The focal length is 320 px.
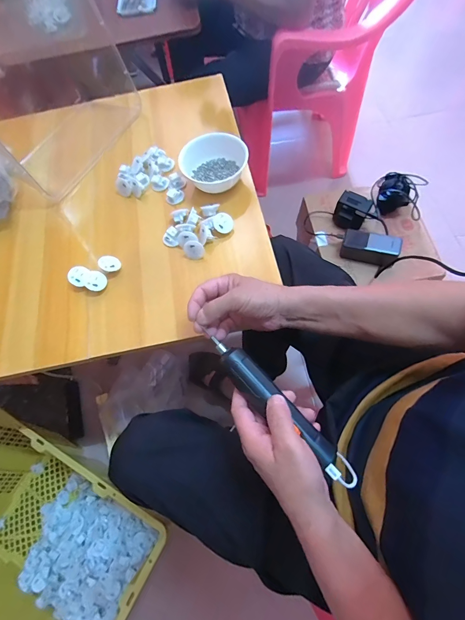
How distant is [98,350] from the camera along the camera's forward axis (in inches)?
18.08

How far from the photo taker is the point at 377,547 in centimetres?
32.7

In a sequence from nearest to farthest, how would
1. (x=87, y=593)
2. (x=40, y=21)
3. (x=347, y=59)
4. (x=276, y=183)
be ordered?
(x=87, y=593) < (x=40, y=21) < (x=347, y=59) < (x=276, y=183)

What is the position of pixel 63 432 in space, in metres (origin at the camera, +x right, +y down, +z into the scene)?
(-0.485, 0.350, 0.923)

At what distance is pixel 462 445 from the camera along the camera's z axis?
27.5 centimetres

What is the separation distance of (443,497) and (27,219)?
0.707 m

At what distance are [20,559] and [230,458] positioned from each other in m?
0.773

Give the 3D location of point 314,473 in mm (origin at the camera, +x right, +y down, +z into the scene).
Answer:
(79, 157, 309)

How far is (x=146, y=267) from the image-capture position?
0.513 meters

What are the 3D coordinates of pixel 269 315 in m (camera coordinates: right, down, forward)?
(0.045, 0.006, 0.393)

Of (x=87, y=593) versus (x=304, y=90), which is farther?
(x=304, y=90)

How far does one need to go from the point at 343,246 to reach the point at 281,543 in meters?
0.628

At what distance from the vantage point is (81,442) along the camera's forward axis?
2.909 feet

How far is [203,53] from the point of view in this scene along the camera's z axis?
3.254 feet

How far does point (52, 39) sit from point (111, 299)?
73.0cm

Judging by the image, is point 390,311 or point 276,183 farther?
point 276,183

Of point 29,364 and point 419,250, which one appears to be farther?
point 419,250

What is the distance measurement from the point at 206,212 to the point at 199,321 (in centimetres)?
22.0

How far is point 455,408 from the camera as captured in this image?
0.299m

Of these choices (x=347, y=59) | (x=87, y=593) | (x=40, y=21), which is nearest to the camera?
(x=87, y=593)

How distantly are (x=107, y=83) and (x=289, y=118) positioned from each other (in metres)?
0.658

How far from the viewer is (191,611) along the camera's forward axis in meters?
0.731

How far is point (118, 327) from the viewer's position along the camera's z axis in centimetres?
47.6
